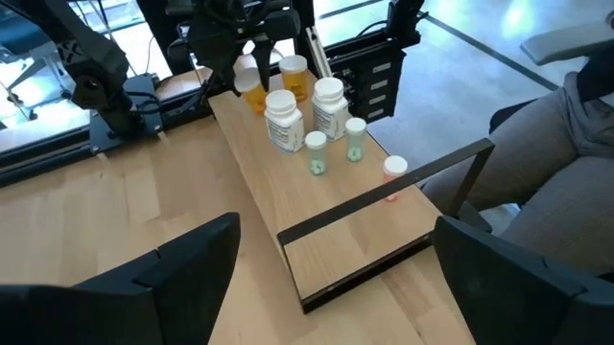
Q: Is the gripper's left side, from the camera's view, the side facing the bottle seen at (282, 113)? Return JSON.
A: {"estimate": "yes"}
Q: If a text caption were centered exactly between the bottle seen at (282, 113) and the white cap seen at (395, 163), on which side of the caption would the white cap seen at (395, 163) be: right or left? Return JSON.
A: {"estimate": "right"}
